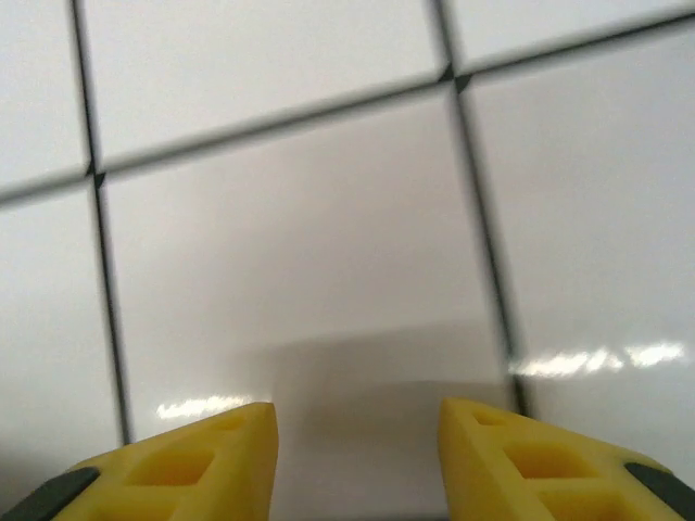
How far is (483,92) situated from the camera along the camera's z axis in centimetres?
10.1

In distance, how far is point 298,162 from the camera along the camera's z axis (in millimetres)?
110

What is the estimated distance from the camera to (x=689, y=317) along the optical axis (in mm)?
90

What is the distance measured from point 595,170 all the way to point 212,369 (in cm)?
10.4

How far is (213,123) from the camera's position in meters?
0.115

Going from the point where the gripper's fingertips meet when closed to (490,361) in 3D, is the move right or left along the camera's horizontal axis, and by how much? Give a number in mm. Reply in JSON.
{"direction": "right", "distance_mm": 30}

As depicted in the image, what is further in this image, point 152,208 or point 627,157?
point 152,208

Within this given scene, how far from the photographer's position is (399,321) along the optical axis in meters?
0.102

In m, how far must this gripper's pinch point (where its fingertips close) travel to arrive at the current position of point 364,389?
0.011

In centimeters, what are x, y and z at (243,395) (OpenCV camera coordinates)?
(-2.6, 3.3, 10.9)

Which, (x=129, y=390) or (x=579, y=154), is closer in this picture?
(x=579, y=154)

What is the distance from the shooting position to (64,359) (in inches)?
4.77

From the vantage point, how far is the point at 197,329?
11.3cm

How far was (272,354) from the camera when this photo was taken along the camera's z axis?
0.108m

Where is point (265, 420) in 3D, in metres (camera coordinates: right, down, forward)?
(-0.016, 0.030, 0.084)

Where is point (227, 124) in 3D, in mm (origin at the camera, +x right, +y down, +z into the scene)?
(-32, -38, 115)

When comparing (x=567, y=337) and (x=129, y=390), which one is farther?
(x=129, y=390)

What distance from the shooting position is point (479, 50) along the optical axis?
0.334ft

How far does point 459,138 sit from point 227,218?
62mm

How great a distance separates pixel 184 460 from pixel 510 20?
0.380 feet

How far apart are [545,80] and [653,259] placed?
4.7 centimetres

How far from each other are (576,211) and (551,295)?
20mm

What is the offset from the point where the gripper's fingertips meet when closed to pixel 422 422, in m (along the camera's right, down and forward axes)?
(0.016, 0.002, 0.007)

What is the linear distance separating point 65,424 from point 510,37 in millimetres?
155

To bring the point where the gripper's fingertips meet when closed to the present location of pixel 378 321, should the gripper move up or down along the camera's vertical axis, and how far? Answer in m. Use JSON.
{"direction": "up", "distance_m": 0.021}
